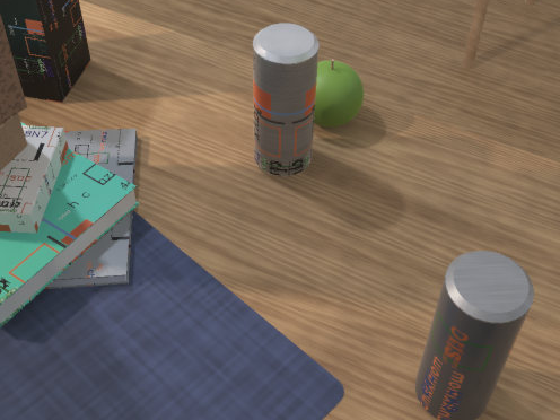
distance camera pixel <522, 343>
(in cm) No need to be exact. Number only. Answer: 58
In three-dimensional space, how far apart are the can at <472, 334> and pixel <129, 149> in cm? No need to be exact. Number only. Answer: 37
distance pixel <437, 337> and pixel <513, 80>
(in cm) No need to be exact. Number only. Answer: 151
